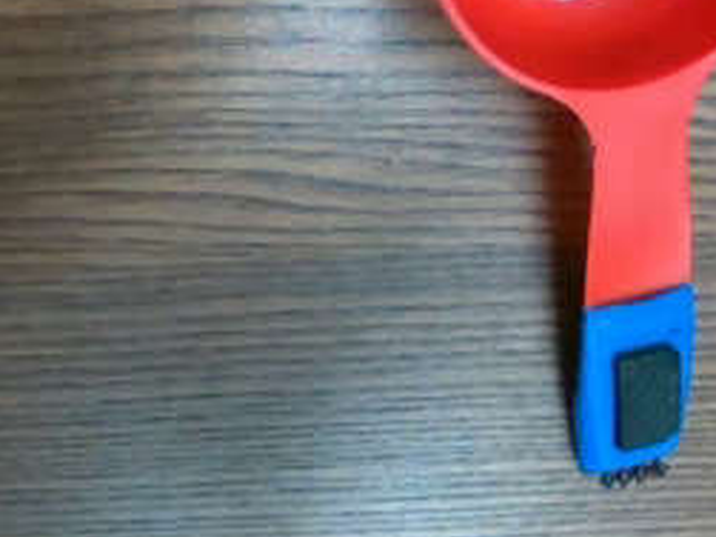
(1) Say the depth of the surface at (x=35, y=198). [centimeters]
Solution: Its depth is about 17.7 centimeters.
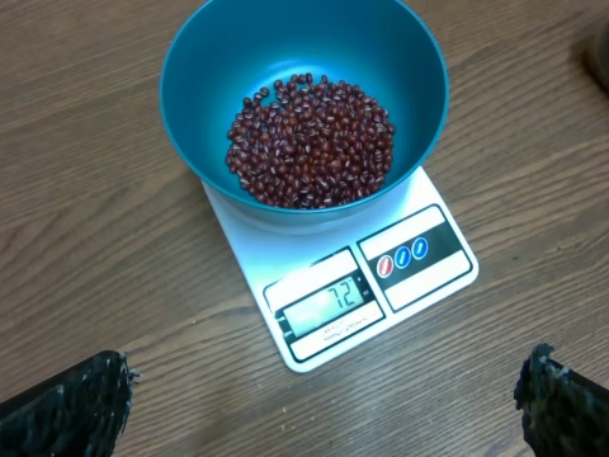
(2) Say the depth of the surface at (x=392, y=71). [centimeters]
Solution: Its depth is about 28.9 centimeters.
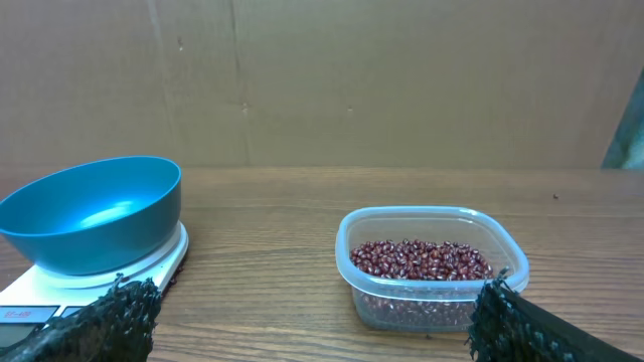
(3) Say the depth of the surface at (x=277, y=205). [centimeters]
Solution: Its depth is about 50.4 centimeters.
